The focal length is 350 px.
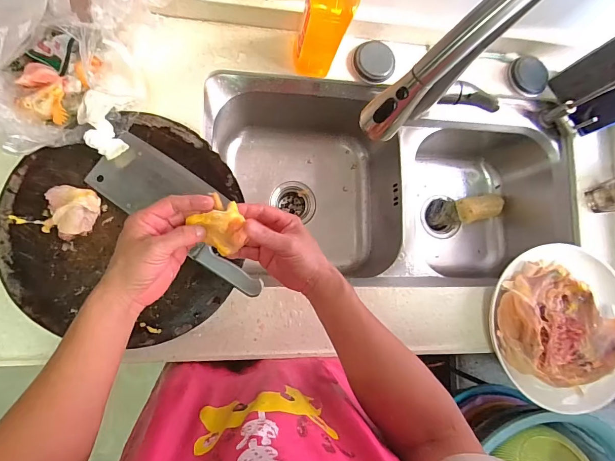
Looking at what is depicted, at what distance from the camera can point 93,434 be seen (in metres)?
0.330

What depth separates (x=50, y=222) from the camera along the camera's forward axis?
1.658 feet

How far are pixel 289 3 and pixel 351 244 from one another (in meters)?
0.501

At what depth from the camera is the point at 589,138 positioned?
806 millimetres

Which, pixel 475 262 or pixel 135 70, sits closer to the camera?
pixel 135 70

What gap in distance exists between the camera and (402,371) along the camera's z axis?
39.7 cm

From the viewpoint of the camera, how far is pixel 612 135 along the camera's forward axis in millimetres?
805

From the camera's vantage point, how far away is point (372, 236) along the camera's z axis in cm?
83.6

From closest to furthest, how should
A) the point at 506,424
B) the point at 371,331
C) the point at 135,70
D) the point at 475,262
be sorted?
the point at 371,331
the point at 135,70
the point at 506,424
the point at 475,262

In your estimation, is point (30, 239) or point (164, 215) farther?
point (30, 239)

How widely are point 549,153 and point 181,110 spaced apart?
0.758 metres

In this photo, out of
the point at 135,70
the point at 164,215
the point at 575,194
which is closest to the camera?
the point at 164,215

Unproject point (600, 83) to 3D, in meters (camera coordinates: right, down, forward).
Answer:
(0.539, -0.270, 0.689)

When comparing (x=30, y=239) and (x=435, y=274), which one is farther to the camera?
(x=435, y=274)

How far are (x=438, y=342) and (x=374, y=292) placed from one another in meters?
0.154

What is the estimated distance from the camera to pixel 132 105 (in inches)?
22.36

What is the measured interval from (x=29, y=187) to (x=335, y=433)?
0.548 meters

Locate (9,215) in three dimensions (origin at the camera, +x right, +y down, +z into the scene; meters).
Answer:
(-0.440, -0.021, 0.493)

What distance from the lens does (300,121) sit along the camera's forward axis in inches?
33.42

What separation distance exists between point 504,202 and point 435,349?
0.452m

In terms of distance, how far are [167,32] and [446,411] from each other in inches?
27.74

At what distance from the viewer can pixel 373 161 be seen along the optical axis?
0.851 meters

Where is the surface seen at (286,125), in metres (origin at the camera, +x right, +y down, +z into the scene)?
(-0.053, -0.250, 0.846)
